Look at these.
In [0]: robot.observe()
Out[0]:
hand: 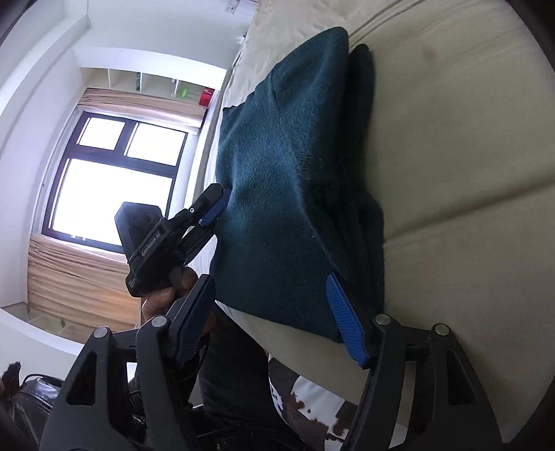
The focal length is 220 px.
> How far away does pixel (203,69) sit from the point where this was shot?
1.88 m
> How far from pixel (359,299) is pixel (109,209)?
2.92 m
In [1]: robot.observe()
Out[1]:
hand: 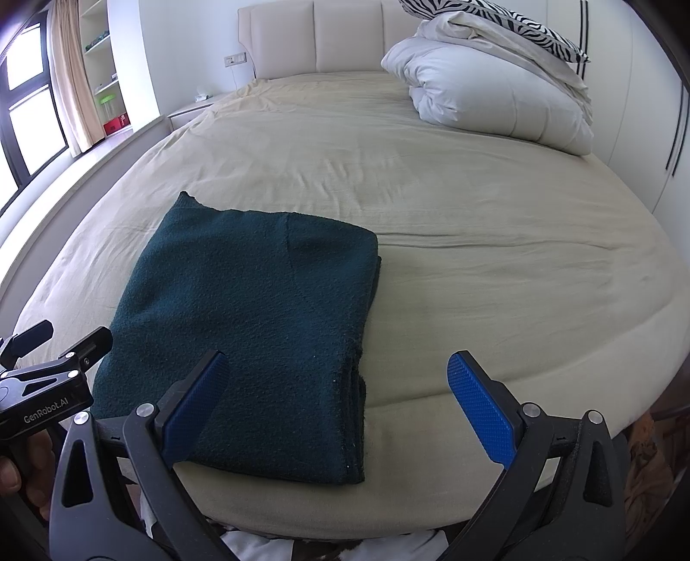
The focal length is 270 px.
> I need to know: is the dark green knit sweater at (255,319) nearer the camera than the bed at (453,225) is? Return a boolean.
True
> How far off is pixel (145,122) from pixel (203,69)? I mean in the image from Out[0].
1.19 m
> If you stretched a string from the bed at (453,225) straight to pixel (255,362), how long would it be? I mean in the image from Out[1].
0.25 m
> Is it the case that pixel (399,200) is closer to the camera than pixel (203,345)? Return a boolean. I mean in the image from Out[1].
False
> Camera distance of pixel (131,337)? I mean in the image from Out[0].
0.07 m
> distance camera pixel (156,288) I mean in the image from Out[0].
0.21 m
